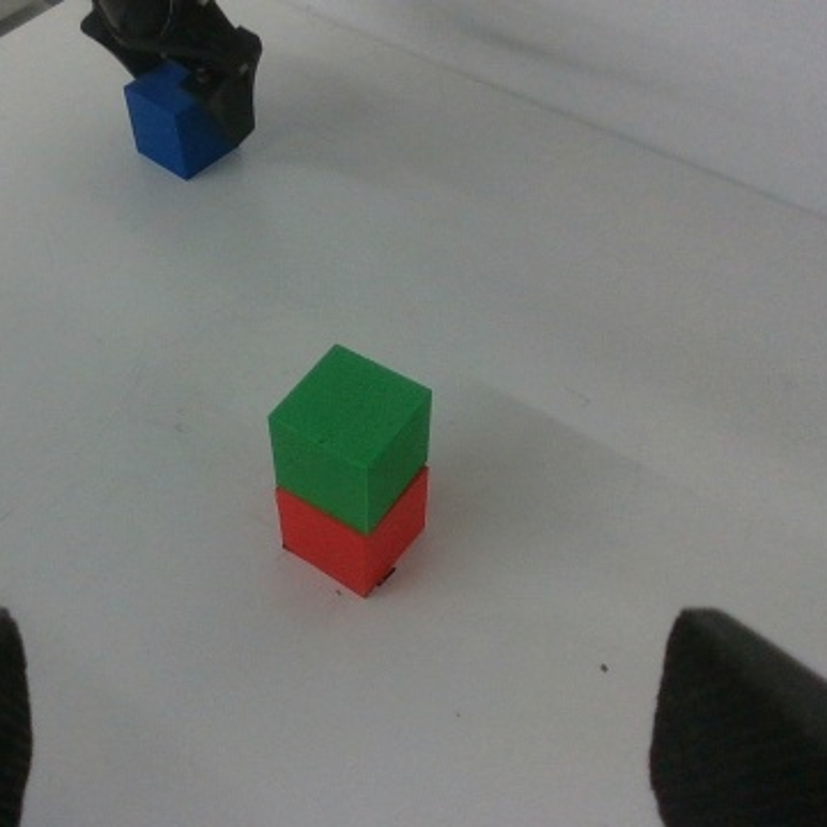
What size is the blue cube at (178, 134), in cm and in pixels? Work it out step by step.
Actual size ≈ 6.7 cm
Opposite edges: (140, 76), (200, 168)
Size in the image = sqrt((200 - 140)^2 + (168 - 76)^2) = 110 px
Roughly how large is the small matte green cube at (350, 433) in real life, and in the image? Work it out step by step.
Actual size ≈ 6.8 cm
Opposite edges: (311, 504), (387, 368)
Size in the image = sqrt((387 - 311)^2 + (504 - 368)^2) = 156 px
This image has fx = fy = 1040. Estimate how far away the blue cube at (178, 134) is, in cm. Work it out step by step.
Distance = focal length * actual size / size in the image = 1040 * 6.7 / 110 = 63.3 cm
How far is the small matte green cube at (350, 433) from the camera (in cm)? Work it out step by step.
Distance = focal length * actual size / size in the image = 1040 * 6.8 / 156 = 45.3 cm
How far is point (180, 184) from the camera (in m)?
0.67
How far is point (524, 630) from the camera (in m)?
0.47
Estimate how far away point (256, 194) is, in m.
0.66
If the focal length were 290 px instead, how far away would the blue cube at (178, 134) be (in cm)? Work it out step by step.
Distance = focal length * actual size / size in the image = 290 * 6.7 / 110 = 17.7 cm
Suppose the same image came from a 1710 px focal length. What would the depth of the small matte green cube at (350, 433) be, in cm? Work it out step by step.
Distance = focal length * actual size / size in the image = 1710 * 6.8 / 156 = 74.5 cm
